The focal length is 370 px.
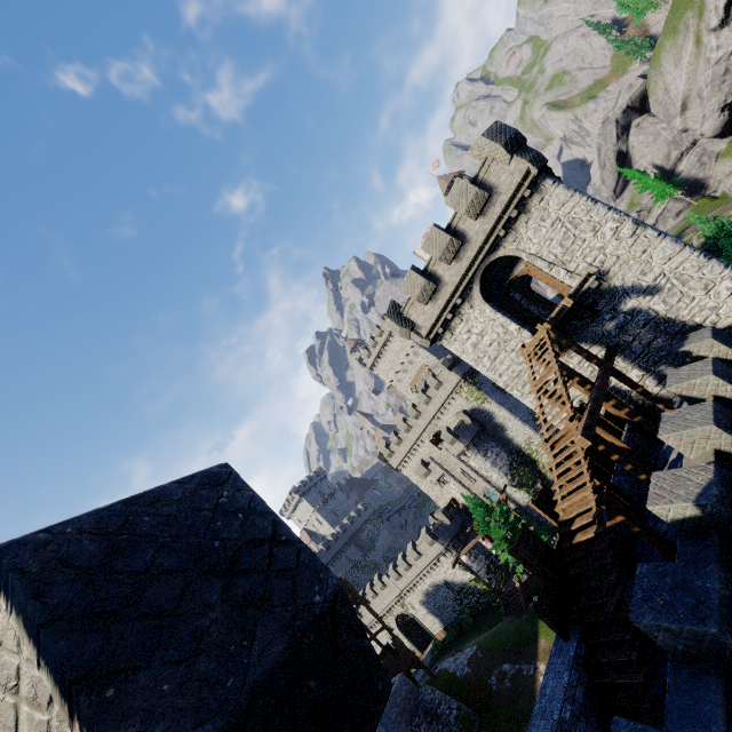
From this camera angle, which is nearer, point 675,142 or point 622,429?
point 622,429

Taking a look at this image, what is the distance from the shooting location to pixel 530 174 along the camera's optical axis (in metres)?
17.1

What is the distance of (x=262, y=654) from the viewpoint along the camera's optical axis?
68.4 inches

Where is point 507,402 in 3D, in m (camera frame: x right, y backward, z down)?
(19.10, -49.50, 4.87)

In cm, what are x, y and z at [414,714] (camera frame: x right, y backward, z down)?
(369, -2778, 2644)

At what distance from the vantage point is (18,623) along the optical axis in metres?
1.39

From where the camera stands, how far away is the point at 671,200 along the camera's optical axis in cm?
6378

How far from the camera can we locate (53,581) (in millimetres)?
1529

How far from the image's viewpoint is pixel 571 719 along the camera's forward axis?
324 inches

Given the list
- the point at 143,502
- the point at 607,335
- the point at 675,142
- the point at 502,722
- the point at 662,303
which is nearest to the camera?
the point at 143,502

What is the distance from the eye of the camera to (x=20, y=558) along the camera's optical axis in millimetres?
1532

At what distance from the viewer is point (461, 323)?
20.9 meters

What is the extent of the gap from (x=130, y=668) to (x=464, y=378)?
50053mm

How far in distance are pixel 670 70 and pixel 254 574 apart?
8557 centimetres

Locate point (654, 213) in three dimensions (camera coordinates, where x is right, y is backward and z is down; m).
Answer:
(51.98, -65.88, -27.48)

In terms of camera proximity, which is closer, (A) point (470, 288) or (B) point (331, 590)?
(B) point (331, 590)

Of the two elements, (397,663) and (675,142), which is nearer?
(397,663)

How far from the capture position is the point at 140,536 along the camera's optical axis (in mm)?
1884

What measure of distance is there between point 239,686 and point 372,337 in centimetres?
6696

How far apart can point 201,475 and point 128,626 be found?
3.24 feet

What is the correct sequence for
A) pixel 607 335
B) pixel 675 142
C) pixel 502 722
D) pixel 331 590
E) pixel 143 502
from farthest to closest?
pixel 675 142
pixel 502 722
pixel 607 335
pixel 331 590
pixel 143 502

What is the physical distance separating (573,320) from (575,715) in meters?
14.9

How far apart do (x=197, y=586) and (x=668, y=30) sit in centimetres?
8630
